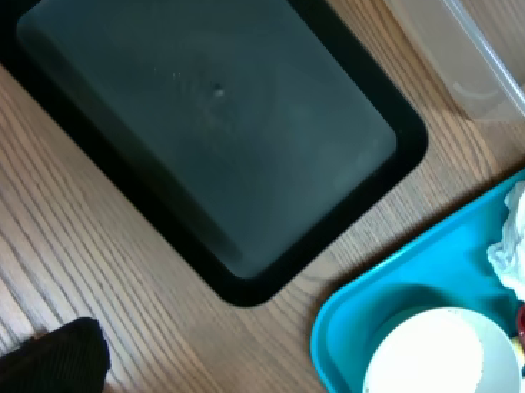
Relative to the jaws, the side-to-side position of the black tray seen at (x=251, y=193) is 58 mm left.
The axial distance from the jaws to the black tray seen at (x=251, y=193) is 239 mm.
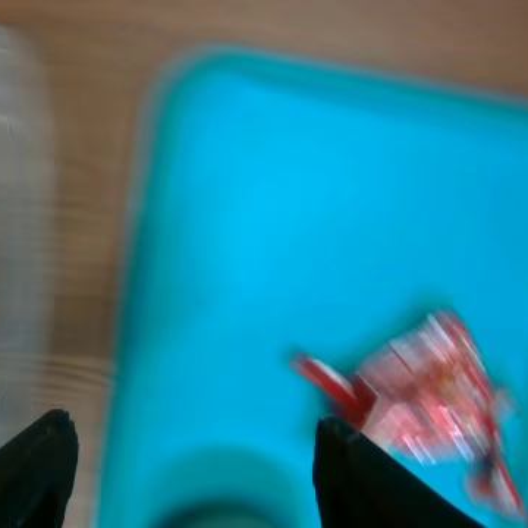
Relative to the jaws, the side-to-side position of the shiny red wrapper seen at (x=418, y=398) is 149 mm right.
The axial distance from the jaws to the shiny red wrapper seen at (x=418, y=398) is 176 mm.
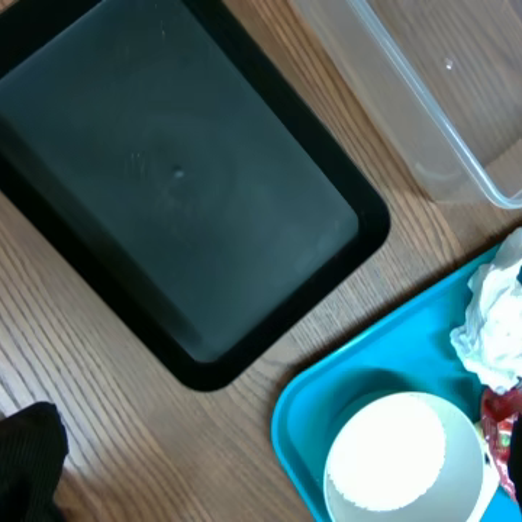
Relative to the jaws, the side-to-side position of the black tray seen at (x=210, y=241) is 58 mm left.
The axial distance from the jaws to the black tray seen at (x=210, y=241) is 250 mm.
